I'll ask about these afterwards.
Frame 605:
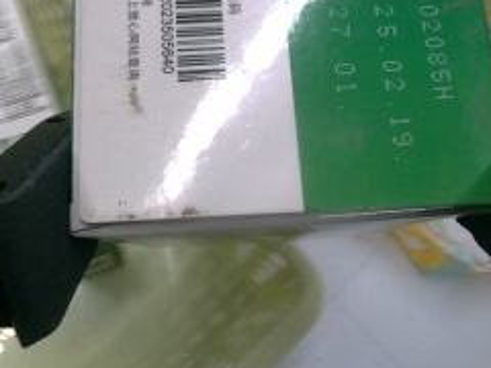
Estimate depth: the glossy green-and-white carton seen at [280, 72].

7.2 centimetres

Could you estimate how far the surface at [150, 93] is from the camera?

7.1 centimetres

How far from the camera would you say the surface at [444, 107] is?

7.2 centimetres

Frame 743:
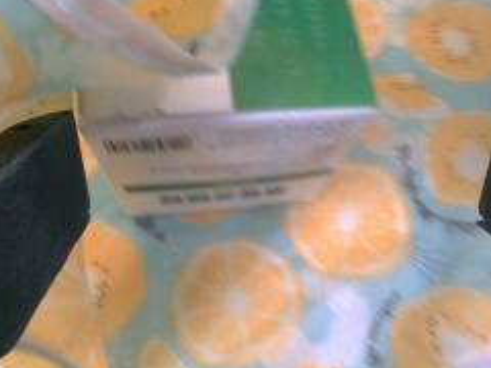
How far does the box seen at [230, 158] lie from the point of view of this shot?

13.3 centimetres

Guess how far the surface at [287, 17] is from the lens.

12.6 centimetres

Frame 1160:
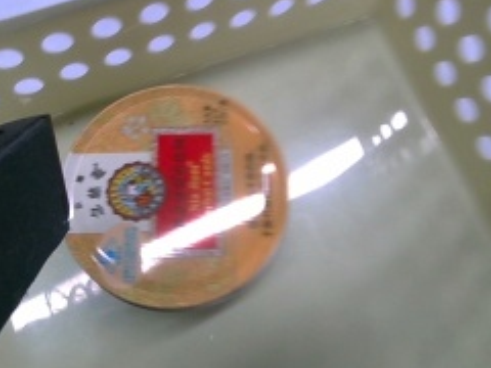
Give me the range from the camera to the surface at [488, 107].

14.0 centimetres

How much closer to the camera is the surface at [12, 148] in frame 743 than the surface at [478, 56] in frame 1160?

6.3 centimetres

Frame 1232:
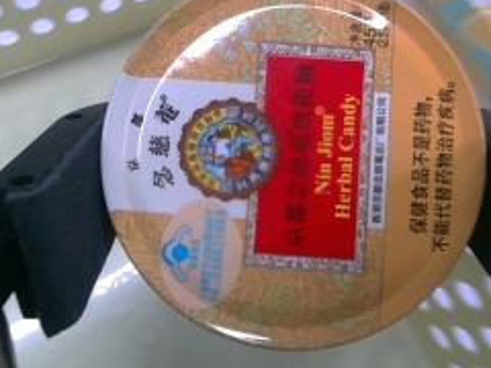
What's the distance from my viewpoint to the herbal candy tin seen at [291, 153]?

7.6 centimetres

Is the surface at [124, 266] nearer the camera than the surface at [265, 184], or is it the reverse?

the surface at [265, 184]

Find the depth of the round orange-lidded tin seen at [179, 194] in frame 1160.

13.5 centimetres

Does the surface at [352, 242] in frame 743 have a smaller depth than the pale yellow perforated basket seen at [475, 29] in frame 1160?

nope

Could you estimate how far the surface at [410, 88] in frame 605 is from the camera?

7.2 centimetres

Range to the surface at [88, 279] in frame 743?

16.8 centimetres

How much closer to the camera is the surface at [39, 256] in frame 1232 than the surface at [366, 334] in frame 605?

19.3 centimetres

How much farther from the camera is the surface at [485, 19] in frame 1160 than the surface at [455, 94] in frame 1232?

5.3 centimetres

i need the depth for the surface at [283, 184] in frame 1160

13.7 centimetres

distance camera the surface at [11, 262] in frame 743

7.0 centimetres

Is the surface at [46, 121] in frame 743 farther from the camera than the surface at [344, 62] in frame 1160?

nope

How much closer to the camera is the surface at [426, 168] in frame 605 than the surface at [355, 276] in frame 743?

9.9 centimetres

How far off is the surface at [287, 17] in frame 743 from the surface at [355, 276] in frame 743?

9.8 centimetres

